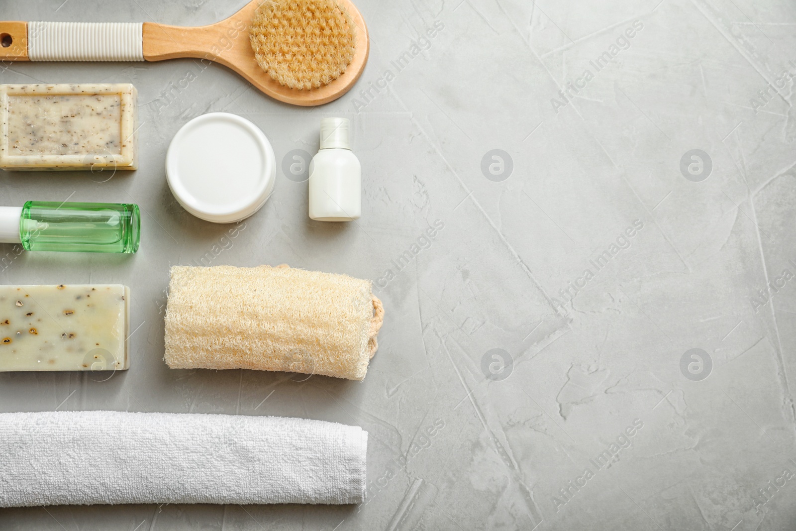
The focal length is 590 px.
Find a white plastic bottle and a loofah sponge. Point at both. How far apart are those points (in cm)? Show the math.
White plastic bottle: pixel (335, 175), depth: about 40.4 cm
Loofah sponge: pixel (271, 320), depth: about 37.8 cm
Gap across the image: about 10.4 cm
Depth gap = 40.4 - 37.8 = 2.6 cm
Distance = sqrt(gap across the image^2 + depth gap^2) = sqrt(10.4^2 + 2.6^2) = 10.7 cm
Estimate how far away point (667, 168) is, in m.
0.44
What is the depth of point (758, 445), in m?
0.43
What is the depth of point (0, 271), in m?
0.42
